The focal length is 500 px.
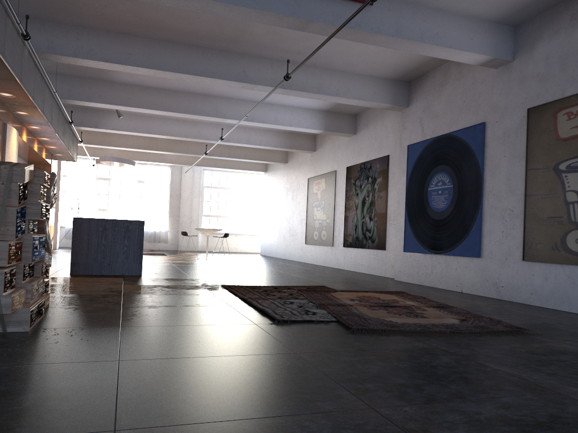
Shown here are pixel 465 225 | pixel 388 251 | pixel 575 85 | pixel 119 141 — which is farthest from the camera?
pixel 119 141

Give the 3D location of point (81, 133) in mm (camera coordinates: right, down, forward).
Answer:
(-6661, -2726, 14551)

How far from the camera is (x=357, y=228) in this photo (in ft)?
40.6

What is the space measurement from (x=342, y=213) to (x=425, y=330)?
358 inches

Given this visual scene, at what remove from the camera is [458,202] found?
8.30 metres

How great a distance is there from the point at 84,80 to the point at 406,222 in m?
7.35

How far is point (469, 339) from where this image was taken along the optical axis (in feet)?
13.3

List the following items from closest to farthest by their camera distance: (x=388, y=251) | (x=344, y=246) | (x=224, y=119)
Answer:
(x=388, y=251), (x=224, y=119), (x=344, y=246)

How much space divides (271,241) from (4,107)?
12343 millimetres

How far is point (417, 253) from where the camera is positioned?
30.8 ft

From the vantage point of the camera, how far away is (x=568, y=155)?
20.5ft

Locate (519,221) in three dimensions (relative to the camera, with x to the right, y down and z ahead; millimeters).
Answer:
(2926, -78, 7007)

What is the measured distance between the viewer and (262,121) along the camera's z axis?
1191 cm

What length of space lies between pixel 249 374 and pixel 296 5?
4.87 m

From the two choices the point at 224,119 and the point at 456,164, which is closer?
the point at 456,164

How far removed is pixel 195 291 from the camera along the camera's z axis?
6.68 metres

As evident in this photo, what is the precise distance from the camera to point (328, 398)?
2408 mm

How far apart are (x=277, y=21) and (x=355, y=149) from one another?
6.71 meters

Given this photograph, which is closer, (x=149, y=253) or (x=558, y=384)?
(x=558, y=384)

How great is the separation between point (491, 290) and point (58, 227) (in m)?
16.2

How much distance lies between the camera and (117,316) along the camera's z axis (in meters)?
4.46

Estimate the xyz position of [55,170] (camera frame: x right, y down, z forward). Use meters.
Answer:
(-7.06, -1.57, 13.82)

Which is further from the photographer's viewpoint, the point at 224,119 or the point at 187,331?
the point at 224,119
